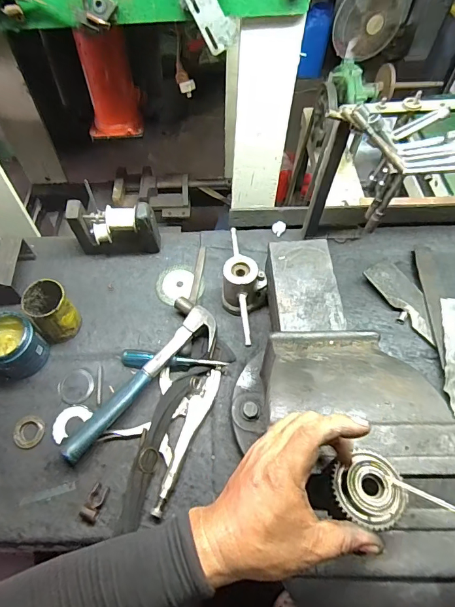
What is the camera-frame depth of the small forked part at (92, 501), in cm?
60.2
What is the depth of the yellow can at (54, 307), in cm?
72.9
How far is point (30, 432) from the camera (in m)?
0.669
